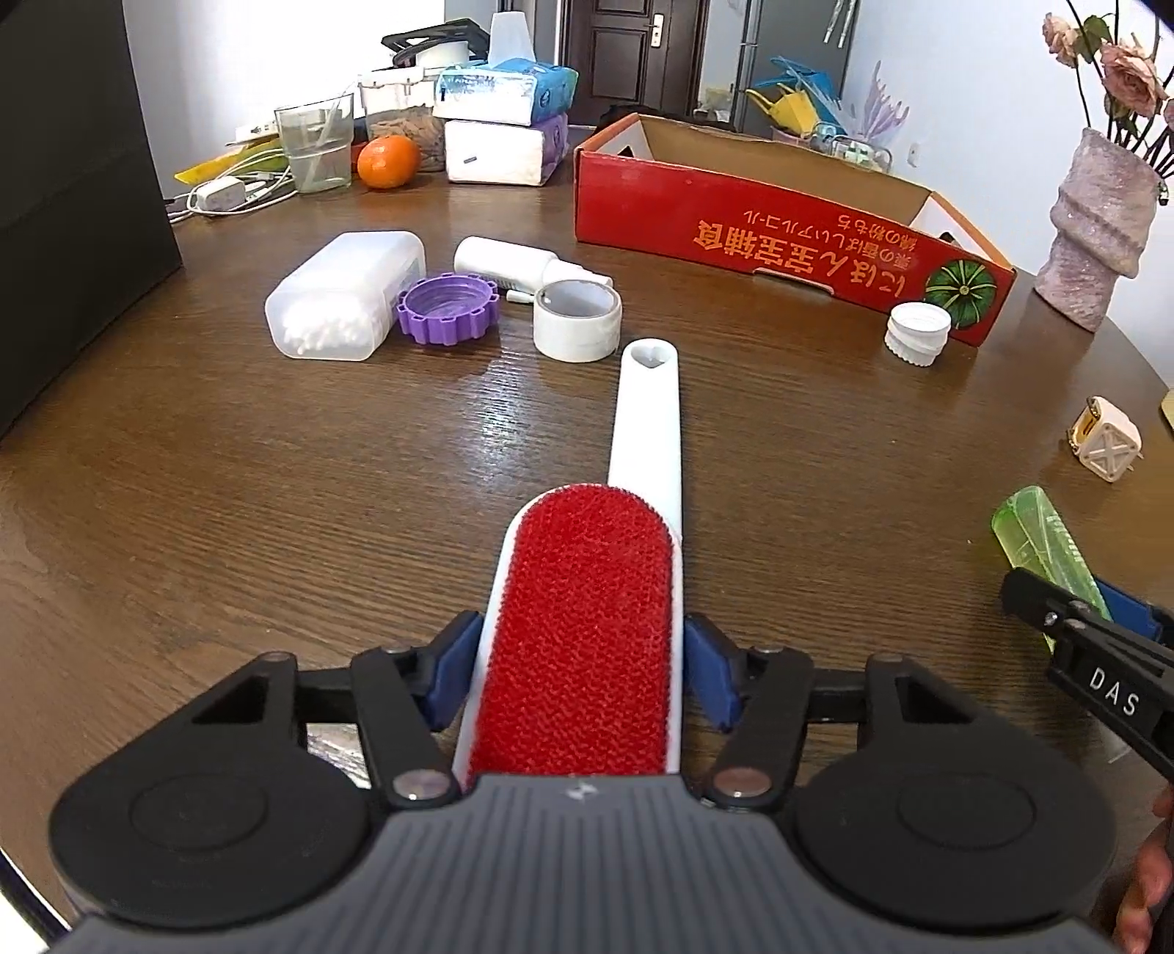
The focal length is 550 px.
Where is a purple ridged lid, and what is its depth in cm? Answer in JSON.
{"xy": [447, 307], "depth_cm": 27.8}
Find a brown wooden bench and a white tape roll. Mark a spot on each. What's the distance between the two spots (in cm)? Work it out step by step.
Brown wooden bench: pixel (219, 529), depth ≈ 18.6 cm
White tape roll: pixel (577, 321), depth ≈ 25.0 cm
Difference across the image ≈ 17.2 cm
Depth difference = 25.0 - 18.6 = 6.4 cm
Total distance = √(difference across the image² + depth difference²) = √(17.2² + 6.4²) = 18.4 cm
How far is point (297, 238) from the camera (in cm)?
38.5
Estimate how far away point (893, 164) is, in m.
1.520
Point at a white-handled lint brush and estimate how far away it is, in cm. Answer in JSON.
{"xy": [587, 630], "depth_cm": 12.9}
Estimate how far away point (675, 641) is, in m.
0.132
